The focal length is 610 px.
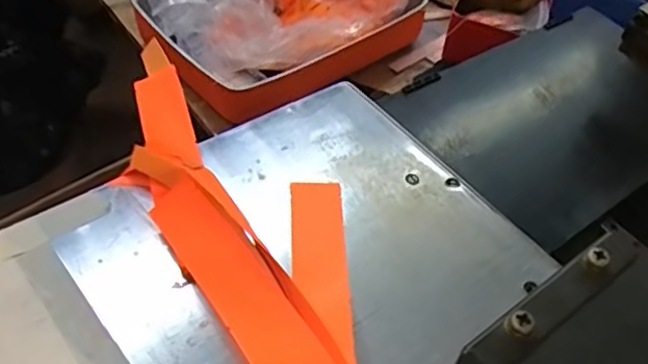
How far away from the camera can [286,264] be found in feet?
1.22

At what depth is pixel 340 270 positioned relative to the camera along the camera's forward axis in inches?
14.38

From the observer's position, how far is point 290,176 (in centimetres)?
42.5

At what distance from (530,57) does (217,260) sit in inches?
15.59

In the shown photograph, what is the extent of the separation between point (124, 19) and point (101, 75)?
0.47 meters

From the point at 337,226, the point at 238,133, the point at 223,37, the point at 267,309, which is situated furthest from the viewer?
the point at 223,37

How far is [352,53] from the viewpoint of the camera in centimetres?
60.8

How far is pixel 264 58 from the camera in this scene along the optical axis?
581mm

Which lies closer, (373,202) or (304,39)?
(373,202)

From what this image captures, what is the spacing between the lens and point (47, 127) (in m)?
1.08

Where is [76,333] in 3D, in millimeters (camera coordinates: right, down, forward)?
(-132, 81, 335)

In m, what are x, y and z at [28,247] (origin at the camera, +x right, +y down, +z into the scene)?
(-0.172, 0.038, 0.371)

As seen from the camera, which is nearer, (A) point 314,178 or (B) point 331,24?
(A) point 314,178

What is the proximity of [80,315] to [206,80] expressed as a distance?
0.882 feet

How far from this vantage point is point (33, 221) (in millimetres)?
384

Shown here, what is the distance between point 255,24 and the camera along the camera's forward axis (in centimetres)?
60.8

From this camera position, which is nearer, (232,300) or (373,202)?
(232,300)

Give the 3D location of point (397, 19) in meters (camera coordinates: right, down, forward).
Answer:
(0.077, -0.168, 0.636)

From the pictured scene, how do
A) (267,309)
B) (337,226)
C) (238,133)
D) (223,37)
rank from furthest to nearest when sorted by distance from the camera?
(223,37) > (238,133) > (337,226) > (267,309)

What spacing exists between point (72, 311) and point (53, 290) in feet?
0.06

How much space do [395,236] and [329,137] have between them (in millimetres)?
96

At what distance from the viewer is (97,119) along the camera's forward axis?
1.14 metres

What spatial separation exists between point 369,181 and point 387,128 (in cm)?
5.9
